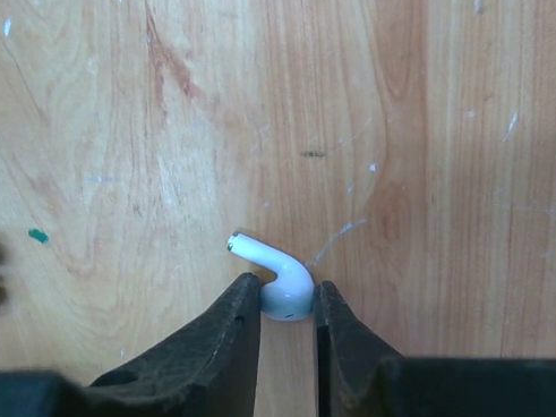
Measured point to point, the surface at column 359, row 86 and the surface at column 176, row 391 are 96 millimetres apart.
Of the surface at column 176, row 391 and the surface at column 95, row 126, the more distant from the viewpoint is the surface at column 95, row 126.
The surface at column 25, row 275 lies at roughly 156 millimetres from the camera.
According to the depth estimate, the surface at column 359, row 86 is 133 millimetres from the camera.
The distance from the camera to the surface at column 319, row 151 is 139 millimetres.
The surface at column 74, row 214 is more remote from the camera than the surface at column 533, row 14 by 25 millimetres.
